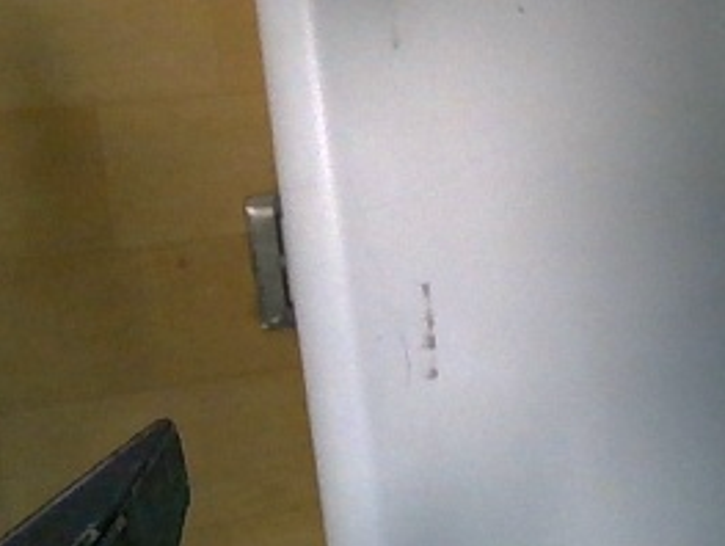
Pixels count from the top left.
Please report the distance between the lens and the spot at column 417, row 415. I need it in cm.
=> 24.7 cm.
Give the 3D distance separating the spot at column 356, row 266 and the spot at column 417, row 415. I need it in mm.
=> 36 mm.
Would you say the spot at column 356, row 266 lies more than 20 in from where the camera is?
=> No.
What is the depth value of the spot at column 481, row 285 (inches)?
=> 9.8 in.
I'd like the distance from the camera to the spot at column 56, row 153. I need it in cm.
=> 98.6 cm.
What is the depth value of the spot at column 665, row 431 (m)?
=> 0.256 m.
